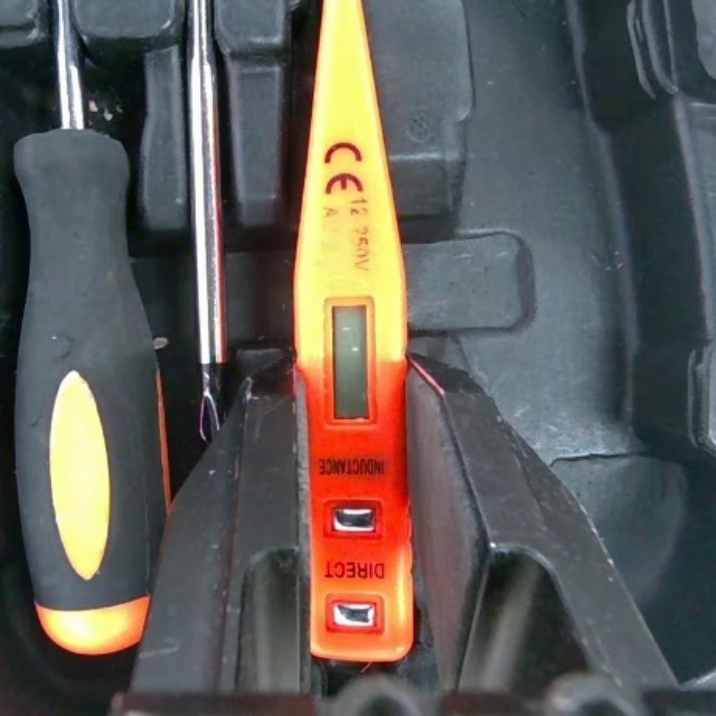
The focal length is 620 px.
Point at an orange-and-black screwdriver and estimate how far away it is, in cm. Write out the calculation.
Position in the image: (84, 483)
Endpoints: (24, 316), (143, 307)
Size in pixels = sqrt((143 - 24)^2 + (316 - 307)^2) = 119 px
True size: about 1.8 cm
Depth = focal length * true size / size in pixels = 620 * 1.8 / 119 = 9.4 cm
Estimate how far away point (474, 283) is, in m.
0.12
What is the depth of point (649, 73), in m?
0.11
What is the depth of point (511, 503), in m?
0.06
